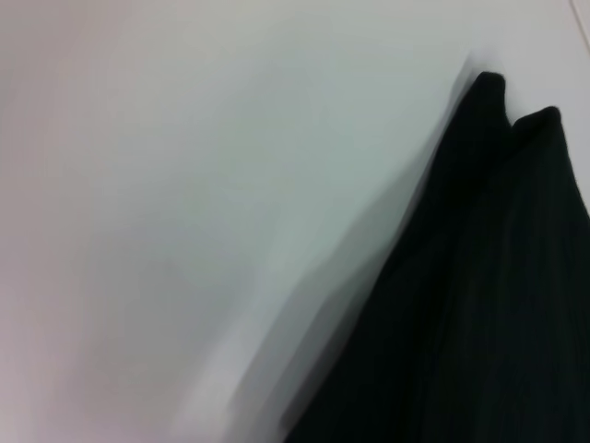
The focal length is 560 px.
What is the true 3D distance from the spot at pixel column 386, row 87 to the spot at pixel column 206, row 202? Report lengths in inches. Roughly is fine.
Roughly 4 inches.

Identify the one closer to the camera: the spot at pixel column 396, row 226 or the spot at pixel column 251, row 306.
The spot at pixel column 251, row 306, by the look of it.

Find which of the spot at pixel column 206, row 202 and the spot at pixel column 386, row 87 lies farther from the camera.
The spot at pixel column 386, row 87 lies farther out.

Identify the one closer to the camera: the spot at pixel column 115, row 360 or the spot at pixel column 226, row 210.
The spot at pixel column 115, row 360 is the nearer one.

What's the camera's distance to the spot at pixel column 275, row 354? Report lengths in inches. Roughly is fine.
Its depth is about 7 inches.

